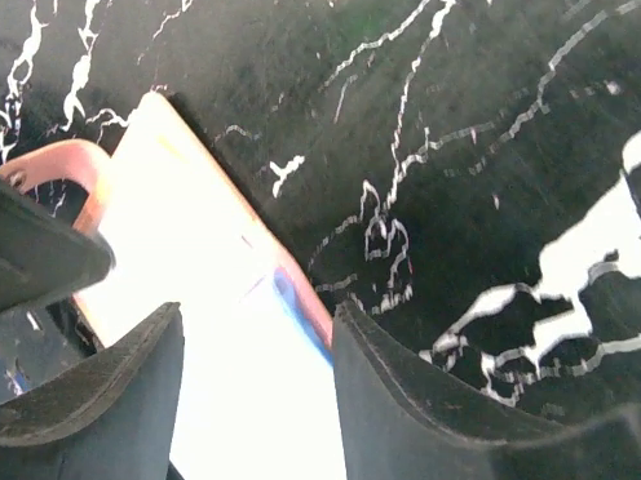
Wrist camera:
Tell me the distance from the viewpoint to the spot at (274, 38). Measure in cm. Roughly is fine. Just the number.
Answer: 16
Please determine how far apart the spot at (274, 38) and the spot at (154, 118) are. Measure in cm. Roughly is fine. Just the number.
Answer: 5
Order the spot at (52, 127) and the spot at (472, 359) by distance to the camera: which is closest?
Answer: spot at (472, 359)
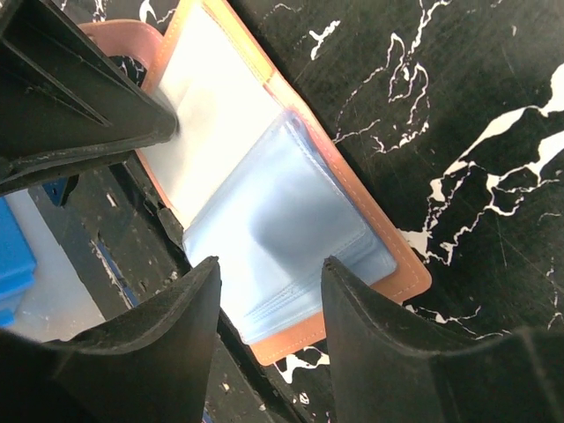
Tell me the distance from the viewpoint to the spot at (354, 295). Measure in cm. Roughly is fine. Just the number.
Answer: 10
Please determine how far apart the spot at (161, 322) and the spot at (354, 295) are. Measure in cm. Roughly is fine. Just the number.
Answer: 5
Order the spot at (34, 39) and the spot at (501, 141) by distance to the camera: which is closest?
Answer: spot at (501, 141)
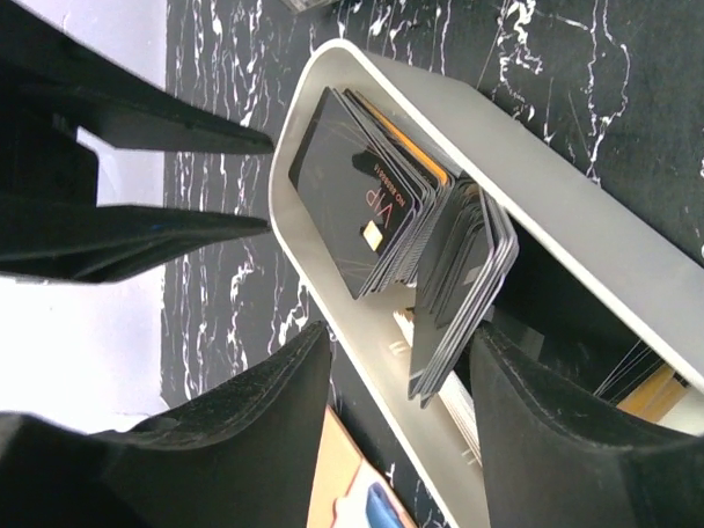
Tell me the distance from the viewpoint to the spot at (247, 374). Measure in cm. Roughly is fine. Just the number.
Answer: 10
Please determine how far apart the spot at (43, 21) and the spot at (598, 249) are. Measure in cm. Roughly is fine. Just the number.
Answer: 19
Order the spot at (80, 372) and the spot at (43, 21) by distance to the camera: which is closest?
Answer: spot at (43, 21)
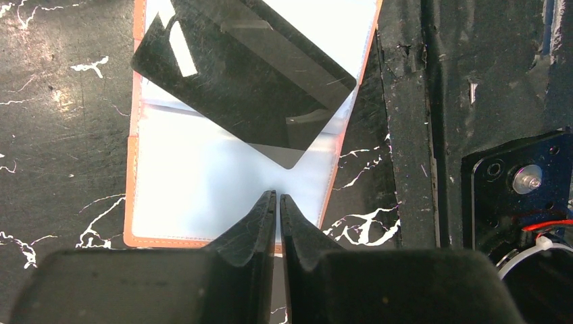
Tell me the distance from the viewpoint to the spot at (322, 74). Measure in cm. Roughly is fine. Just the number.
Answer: 13
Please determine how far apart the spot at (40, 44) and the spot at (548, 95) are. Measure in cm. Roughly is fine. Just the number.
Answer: 26
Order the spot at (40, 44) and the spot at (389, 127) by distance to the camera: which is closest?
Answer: spot at (40, 44)
